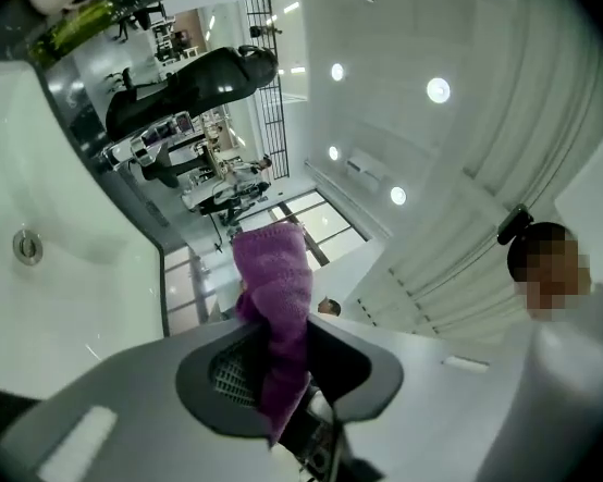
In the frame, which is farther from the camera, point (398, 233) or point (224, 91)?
point (398, 233)

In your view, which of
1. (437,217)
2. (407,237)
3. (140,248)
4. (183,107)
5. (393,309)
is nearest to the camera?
(140,248)

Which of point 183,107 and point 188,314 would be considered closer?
point 188,314

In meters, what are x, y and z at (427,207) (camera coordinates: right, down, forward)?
(1.362, -0.346, 1.540)

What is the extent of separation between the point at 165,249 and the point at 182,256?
0.300ft

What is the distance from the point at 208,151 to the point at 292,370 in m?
0.96

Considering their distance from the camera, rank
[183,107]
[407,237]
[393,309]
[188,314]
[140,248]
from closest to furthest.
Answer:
[140,248] → [188,314] → [183,107] → [407,237] → [393,309]

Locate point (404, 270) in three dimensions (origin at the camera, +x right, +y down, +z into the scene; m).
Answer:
(1.539, 0.446, 2.265)

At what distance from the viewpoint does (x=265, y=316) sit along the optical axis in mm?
87

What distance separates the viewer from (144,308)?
0.626 feet

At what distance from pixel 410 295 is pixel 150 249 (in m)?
2.96

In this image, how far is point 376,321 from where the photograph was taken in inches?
131.11

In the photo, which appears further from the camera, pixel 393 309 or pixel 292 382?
pixel 393 309

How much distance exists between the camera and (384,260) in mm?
2414

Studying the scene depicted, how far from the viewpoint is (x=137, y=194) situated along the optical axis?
258 mm

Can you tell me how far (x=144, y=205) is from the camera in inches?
10.98

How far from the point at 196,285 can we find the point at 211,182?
94.68 inches

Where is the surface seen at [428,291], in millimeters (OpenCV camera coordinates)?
(1756, 698, 1958)

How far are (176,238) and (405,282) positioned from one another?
2808mm

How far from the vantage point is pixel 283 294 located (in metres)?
0.09

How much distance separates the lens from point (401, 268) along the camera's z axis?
231.0 centimetres

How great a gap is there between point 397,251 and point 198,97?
8.303ft

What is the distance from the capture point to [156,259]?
0.909 feet
